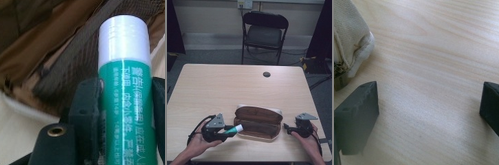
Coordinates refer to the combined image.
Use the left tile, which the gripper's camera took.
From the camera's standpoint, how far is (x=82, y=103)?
81 millimetres

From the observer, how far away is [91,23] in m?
0.19

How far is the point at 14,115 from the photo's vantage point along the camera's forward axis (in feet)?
0.66

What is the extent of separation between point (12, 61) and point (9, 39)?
0.02 meters

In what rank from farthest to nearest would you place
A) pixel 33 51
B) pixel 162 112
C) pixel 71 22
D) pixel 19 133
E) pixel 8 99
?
pixel 71 22 → pixel 33 51 → pixel 19 133 → pixel 8 99 → pixel 162 112

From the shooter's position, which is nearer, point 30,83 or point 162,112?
point 162,112

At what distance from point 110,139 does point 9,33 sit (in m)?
0.15

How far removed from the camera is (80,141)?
0.249ft

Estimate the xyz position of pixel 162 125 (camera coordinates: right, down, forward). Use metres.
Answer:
(0.031, 0.016, 0.082)

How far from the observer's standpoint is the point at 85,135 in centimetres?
7.5

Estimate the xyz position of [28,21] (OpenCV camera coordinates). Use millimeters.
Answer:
(-50, -57, 211)

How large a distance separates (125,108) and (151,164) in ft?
0.08

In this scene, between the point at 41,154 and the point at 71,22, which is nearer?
the point at 41,154

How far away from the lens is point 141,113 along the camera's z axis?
88 mm

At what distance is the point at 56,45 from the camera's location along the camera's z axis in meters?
0.22

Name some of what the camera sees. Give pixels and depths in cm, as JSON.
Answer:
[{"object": "open pouch", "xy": [16, 37], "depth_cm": 20.8}]

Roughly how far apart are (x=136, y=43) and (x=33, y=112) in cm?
8.9

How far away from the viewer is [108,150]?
0.278 feet
